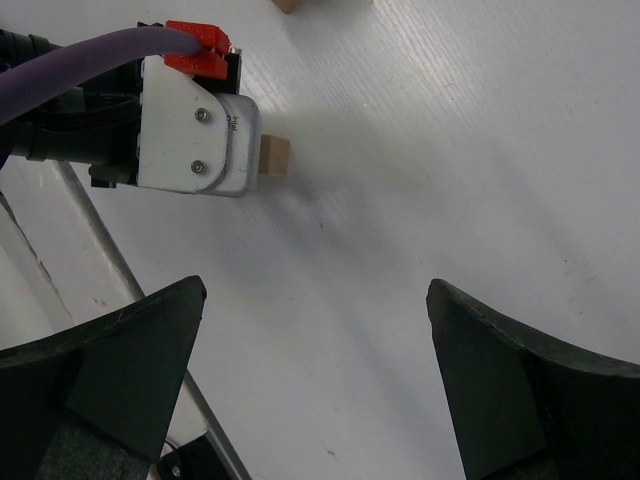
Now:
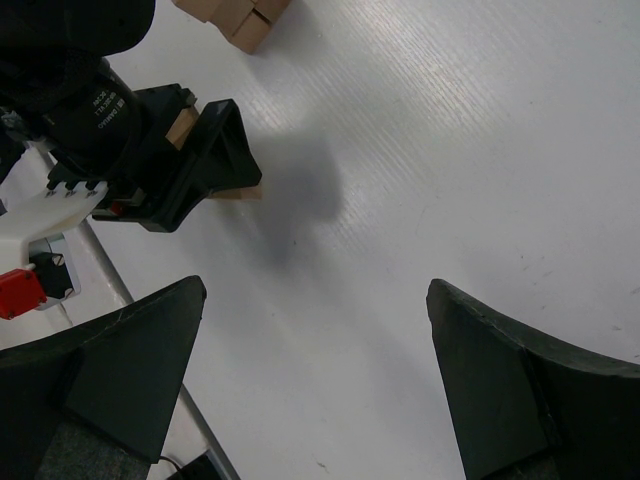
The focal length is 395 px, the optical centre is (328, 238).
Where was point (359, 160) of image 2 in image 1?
[402, 144]
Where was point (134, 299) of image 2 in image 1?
[133, 275]
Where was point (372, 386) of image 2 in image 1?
[392, 378]
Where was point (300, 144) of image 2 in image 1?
[337, 120]
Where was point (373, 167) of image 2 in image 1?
[417, 153]
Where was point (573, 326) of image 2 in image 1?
[609, 333]
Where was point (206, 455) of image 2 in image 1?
[205, 437]
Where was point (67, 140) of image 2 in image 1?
moved
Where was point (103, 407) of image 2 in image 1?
on the gripper
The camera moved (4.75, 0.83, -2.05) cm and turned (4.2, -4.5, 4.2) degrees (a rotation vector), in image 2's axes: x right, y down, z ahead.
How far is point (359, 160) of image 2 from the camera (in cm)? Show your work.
Same point in image 1: (402, 144)
Lens distortion: small
With the camera's turn undone = (402, 144) rotated by (-4.2, 4.5, -4.2) degrees = (427, 166)
Parallax in x = 427 - 359 = 68 px
Pixels from centre = 427 - 328 = 99 px
Depth = (focal length × move right - pixels from centre × move ahead) / parallax = (395 × 4.75 - 99 × (-2.05)) / 68 = (1876.25 - (-202.95)) / 68 = 2079.2 / 68 = 30.6 cm
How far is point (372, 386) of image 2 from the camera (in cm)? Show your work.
Same point in image 1: (392, 378)
Lens distortion: small
With the camera's turn undone = (392, 378) rotated by (-4.2, 4.5, -4.2) degrees = (438, 408)
Parallax in x = 438 - 372 = 66 px
Pixels from centre = 438 - 328 = 110 px
Depth = (focal length × move right - pixels from centre × move ahead) / parallax = (395 × 4.75 - 110 × (-2.05)) / 66 = (1876.25 - (-225.5)) / 66 = 2101.75 / 66 = 31.8 cm
